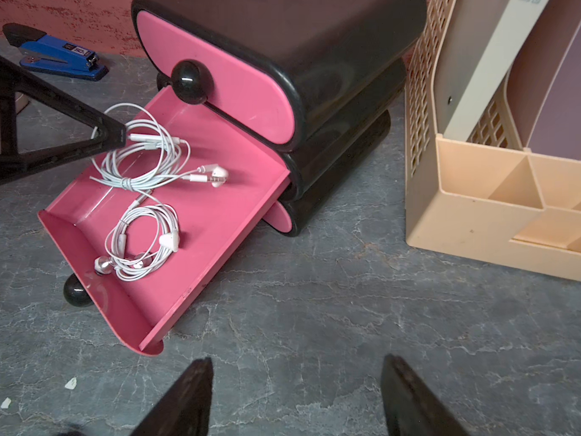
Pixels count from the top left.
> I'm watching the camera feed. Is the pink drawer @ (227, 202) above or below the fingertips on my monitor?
above
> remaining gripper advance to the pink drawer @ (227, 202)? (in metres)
0.184 metres
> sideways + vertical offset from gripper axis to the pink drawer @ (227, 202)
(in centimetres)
6.5 centimetres to the left, then 2.4 centimetres down
